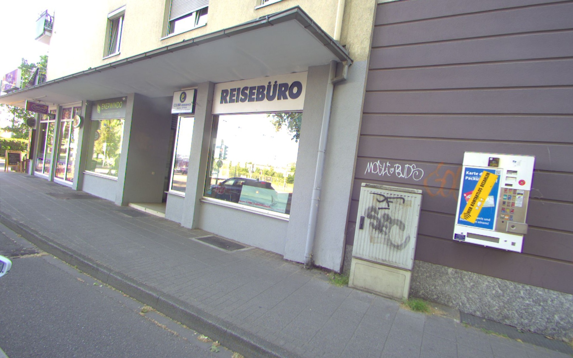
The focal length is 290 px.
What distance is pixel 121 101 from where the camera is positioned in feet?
30.1

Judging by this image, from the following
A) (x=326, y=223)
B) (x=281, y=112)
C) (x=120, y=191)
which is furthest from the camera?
(x=120, y=191)

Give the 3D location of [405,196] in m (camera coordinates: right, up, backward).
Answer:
(1.48, -0.12, -3.72)

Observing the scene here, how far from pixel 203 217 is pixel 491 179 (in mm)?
5250

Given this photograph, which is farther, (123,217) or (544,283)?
(123,217)

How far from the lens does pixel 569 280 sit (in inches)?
126

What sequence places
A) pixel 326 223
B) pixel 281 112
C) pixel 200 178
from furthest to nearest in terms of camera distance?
pixel 200 178 → pixel 281 112 → pixel 326 223

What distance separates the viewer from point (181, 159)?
23.7 ft

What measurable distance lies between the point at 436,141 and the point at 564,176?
1348mm

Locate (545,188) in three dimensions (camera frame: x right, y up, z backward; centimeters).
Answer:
(292, -2, -333)

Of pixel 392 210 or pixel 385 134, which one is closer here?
pixel 392 210

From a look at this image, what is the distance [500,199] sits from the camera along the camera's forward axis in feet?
10.8

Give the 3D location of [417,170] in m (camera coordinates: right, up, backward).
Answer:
(1.75, 0.22, -3.97)

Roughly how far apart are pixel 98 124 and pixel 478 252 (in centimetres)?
1225

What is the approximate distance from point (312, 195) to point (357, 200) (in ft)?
2.43

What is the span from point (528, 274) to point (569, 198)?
2.99 ft

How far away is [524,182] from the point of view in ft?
10.6

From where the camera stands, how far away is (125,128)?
28.2 feet

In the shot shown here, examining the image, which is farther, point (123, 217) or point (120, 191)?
point (120, 191)

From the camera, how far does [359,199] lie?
4312 mm

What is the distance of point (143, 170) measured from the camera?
29.0 feet

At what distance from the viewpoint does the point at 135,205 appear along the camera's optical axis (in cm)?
840

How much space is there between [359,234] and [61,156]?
13854 millimetres
